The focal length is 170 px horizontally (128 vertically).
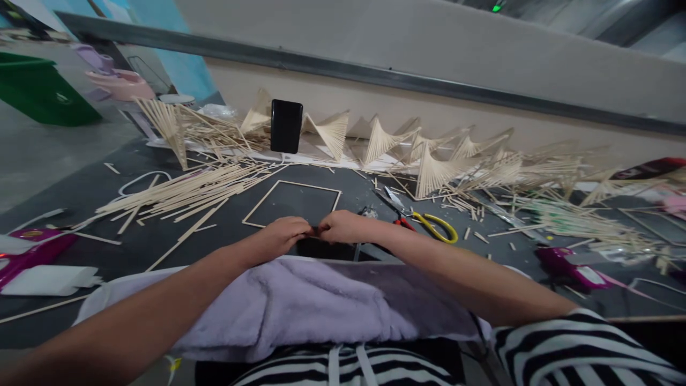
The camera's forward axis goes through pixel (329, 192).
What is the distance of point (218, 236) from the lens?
0.31 meters

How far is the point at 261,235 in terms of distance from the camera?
25.6 cm

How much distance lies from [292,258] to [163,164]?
1.452 ft

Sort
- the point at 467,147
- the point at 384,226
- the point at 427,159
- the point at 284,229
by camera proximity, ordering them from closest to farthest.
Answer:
the point at 384,226 < the point at 284,229 < the point at 427,159 < the point at 467,147

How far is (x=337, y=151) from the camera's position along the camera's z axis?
1.682 ft

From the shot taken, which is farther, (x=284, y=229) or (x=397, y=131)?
(x=397, y=131)

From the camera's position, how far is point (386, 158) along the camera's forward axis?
0.59 meters

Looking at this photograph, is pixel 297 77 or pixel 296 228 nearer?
pixel 296 228

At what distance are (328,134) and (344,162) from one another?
0.12 metres

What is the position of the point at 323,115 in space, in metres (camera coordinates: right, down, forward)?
(-0.018, -0.310, 0.513)

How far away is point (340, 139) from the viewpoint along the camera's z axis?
0.50 meters

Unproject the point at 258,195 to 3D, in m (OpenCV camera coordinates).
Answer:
(-0.162, 0.008, 0.389)

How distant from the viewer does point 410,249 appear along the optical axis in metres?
0.22

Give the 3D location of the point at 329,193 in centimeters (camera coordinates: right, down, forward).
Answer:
(0.2, 0.2, 42.4)

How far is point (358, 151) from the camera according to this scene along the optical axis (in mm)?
598

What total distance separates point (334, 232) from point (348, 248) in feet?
0.32

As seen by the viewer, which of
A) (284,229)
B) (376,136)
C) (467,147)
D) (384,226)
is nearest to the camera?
(384,226)

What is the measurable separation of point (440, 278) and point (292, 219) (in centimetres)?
23.9

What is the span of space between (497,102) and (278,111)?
0.60 m

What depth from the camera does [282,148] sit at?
46.8cm

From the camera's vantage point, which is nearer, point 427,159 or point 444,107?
point 427,159

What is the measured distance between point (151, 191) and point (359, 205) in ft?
1.44

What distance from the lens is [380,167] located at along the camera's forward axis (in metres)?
0.54
